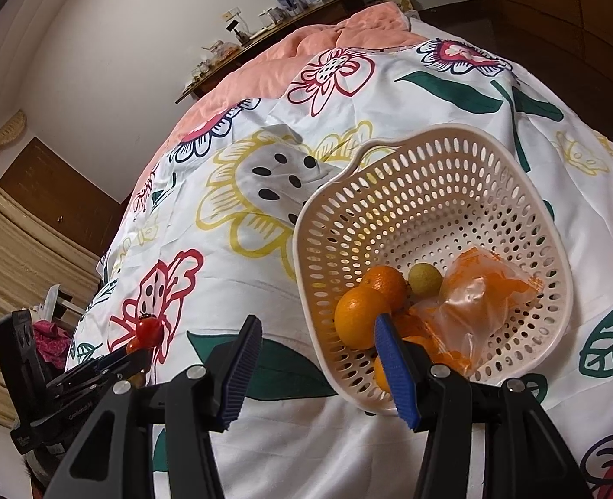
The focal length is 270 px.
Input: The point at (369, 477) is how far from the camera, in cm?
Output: around 10.2 cm
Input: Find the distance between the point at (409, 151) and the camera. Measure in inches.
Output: around 6.8 in
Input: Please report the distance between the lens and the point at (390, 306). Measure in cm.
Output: around 18.2 cm
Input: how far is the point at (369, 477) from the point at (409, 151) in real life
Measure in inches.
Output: around 8.2 in
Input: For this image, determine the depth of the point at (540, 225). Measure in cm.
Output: around 11.1 cm
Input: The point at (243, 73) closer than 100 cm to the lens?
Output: yes
